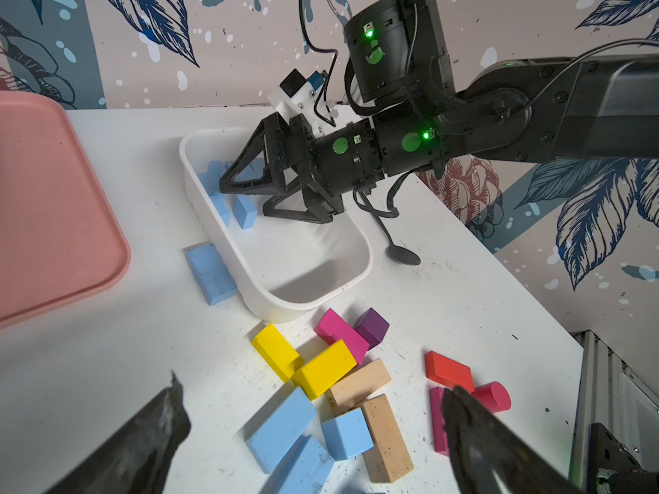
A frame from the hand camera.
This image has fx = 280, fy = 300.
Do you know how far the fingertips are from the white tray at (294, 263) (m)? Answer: About 0.266 metres.
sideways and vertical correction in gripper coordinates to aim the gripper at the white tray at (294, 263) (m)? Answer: 0.021 metres left, 0.098 metres down.
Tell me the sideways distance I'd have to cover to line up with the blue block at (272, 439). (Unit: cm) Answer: 3.1 centimetres left.
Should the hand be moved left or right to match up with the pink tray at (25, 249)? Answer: Left.
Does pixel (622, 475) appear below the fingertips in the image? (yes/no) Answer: Yes.
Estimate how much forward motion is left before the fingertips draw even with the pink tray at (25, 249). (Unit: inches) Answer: About 6.1 inches.
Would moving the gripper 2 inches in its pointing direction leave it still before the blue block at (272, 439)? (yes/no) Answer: Yes.
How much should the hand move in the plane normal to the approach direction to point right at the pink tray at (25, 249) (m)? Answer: 0.252 metres left, 0.029 metres down.
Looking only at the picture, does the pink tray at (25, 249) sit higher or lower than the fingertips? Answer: Higher.
